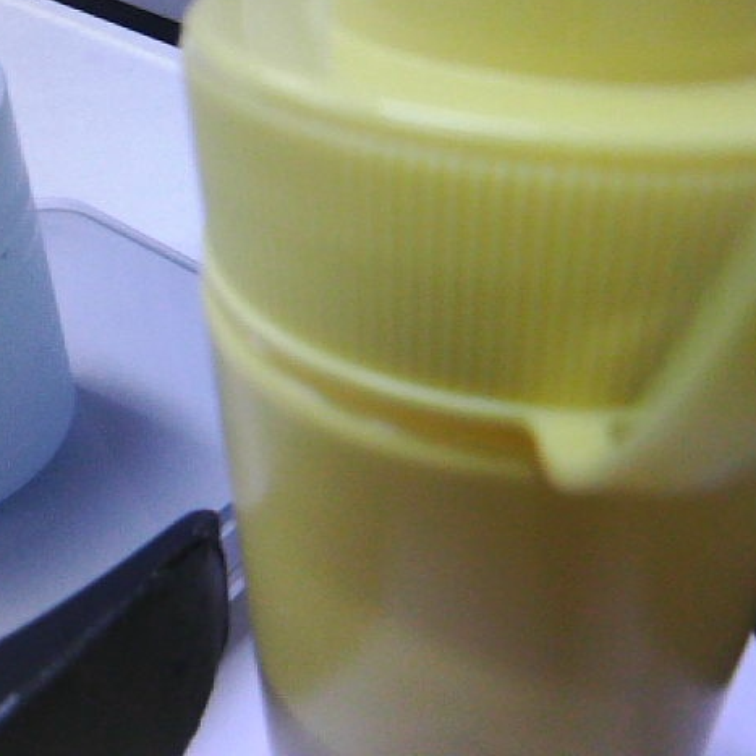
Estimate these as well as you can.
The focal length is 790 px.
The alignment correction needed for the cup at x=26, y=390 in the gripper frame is 0.099 m left and 0.005 m up.
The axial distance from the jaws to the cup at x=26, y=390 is 0.053 m.
